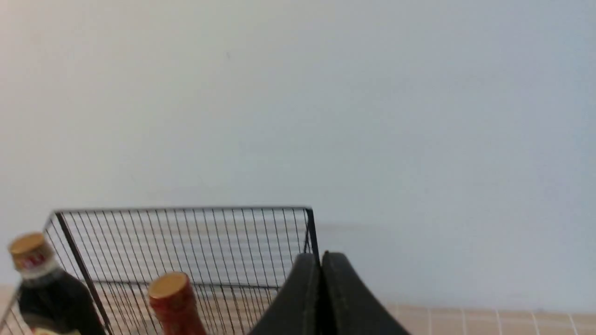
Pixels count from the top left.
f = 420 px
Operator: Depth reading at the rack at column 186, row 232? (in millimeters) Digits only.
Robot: 662
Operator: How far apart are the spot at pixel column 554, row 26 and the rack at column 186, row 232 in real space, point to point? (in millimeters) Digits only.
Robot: 552
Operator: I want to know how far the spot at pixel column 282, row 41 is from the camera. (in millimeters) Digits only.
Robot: 481
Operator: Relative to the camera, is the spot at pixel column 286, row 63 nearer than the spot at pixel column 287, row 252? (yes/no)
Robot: Yes.
